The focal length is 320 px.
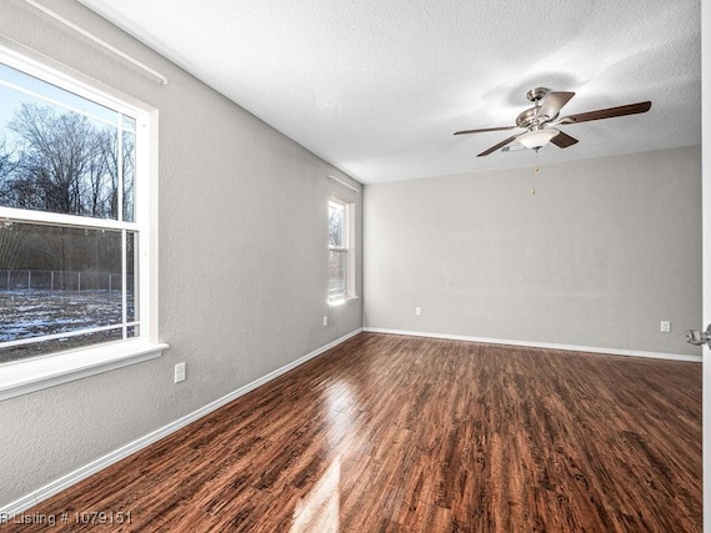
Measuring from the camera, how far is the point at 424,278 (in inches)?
207

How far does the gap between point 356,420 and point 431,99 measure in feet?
8.77

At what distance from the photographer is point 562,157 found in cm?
436

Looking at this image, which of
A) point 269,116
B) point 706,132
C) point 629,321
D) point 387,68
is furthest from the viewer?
point 629,321

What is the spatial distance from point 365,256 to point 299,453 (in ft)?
12.9

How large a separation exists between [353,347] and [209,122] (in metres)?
3.26

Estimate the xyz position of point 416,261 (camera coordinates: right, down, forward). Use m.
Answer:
(0.98, -0.08, 5.30)

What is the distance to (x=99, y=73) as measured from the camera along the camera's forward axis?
172cm

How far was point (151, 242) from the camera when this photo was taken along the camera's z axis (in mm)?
2036

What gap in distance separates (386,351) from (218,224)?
2819 mm

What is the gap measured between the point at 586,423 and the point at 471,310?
2.58m

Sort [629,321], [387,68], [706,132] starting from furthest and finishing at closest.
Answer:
[629,321] → [387,68] → [706,132]

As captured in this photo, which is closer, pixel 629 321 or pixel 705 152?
pixel 705 152

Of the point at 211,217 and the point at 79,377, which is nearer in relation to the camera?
the point at 79,377

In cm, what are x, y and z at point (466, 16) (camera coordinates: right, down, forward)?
(62, -141, 185)

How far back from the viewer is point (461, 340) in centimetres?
502

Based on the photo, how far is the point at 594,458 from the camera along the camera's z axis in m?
2.02

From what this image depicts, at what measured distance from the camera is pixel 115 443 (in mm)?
1795

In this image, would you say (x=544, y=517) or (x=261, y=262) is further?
(x=261, y=262)

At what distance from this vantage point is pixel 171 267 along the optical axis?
2127mm

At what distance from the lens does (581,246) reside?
14.7ft

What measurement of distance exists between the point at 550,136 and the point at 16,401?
367 centimetres

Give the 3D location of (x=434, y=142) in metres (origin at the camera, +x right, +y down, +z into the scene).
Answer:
(0.89, -1.42, 3.74)
